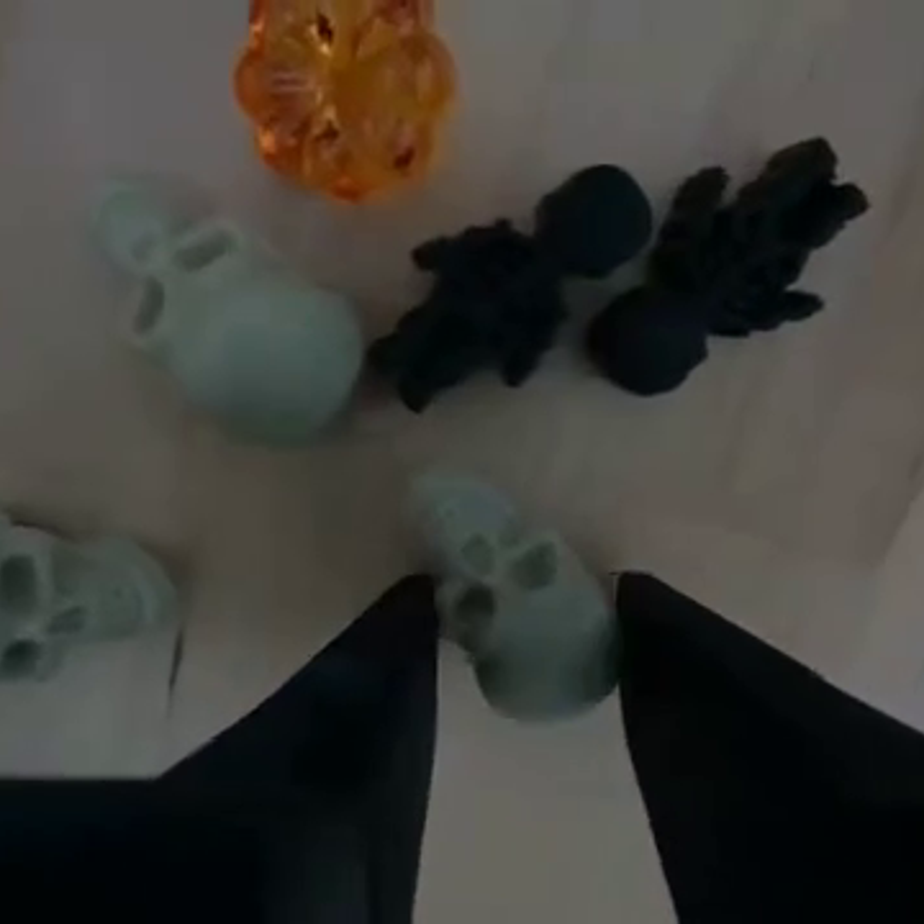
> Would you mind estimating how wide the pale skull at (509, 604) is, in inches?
0.7
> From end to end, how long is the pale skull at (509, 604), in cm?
2.7
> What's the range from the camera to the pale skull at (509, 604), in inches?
3.6
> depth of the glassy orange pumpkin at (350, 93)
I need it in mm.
85
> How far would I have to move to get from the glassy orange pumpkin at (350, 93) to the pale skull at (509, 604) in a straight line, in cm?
5.6
